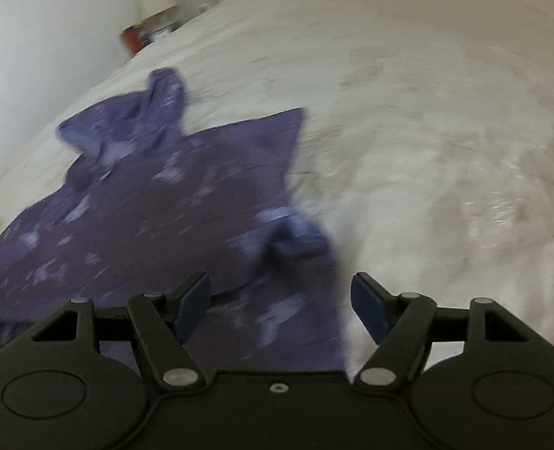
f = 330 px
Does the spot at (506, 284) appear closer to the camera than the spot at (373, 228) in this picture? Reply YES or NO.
YES
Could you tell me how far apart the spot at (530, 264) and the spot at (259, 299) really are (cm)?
Straight line: 15.7 cm.
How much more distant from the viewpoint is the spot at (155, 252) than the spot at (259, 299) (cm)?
It's 4.5 cm farther away.
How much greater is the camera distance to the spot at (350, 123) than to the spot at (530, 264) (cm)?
That's about 15.7 cm.
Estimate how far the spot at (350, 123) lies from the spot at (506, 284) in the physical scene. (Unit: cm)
Straight line: 20.7 cm.
